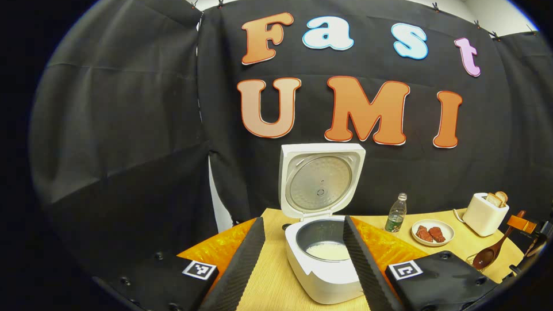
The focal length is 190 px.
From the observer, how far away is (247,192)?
3.679 ft

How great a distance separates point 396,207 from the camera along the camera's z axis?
1.687 feet

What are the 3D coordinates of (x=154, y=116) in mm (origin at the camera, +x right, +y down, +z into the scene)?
(-503, -169, 616)

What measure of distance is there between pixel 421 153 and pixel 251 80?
2.959 ft

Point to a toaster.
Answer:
[484,213]

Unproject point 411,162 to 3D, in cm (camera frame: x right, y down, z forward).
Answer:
(61.3, 4.8, 67.9)

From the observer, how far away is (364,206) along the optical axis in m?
0.799

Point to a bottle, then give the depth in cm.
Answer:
[395,213], 51.2 cm

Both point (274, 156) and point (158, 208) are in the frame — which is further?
point (274, 156)

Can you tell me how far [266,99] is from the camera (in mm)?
821

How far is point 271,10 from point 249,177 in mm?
1076

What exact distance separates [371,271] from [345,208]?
0.848 metres

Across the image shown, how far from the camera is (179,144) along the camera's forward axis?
770 mm

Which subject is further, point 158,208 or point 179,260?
point 158,208

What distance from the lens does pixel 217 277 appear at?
0.071 m

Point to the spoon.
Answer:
(489, 254)

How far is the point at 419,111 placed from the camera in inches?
23.80

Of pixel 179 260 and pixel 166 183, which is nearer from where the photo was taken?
pixel 179 260

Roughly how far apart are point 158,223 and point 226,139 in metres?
0.617

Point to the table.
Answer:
[278,304]

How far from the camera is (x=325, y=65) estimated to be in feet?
2.262
